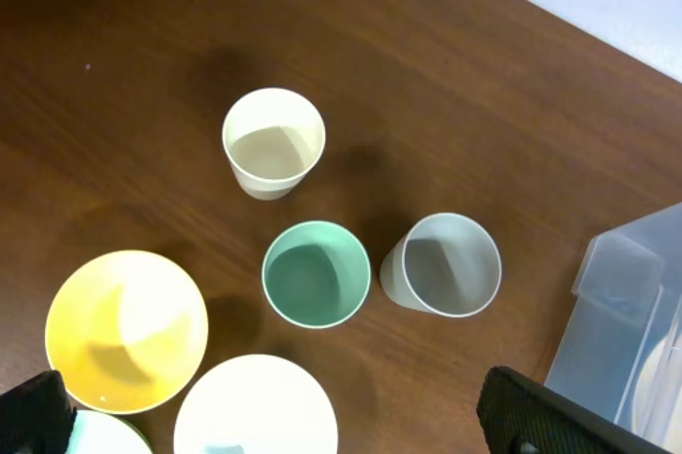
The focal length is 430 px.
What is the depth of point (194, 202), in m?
0.396
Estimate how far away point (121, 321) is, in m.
0.366
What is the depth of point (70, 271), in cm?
37.4
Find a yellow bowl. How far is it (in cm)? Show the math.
Position in the image: (126, 323)
Edges: (82, 266), (171, 396)
Apparent size = sqrt((171 - 82)^2 + (396 - 266)^2) = 158 px
Actual size: about 12.2 cm
Distance from the camera = focal length * actual size / apparent size = 430 * 12.2 / 158 = 33.2 cm
